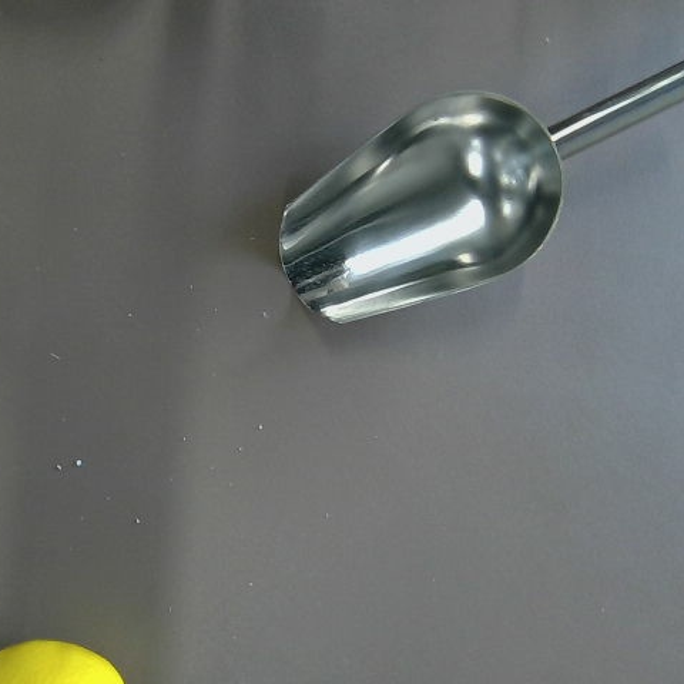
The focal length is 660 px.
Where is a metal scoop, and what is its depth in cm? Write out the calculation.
Position in the image: (448, 200)
Opposite edges: (471, 92), (544, 238)
Apparent size = sqrt((544 - 471)^2 + (238 - 92)^2) = 163 px
Real size: about 8.2 cm
Distance from the camera = focal length * real size / apparent size = 660 * 8.2 / 163 = 33.2 cm
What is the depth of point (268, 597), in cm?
36.7
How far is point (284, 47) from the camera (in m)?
0.374
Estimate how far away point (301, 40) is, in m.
0.374
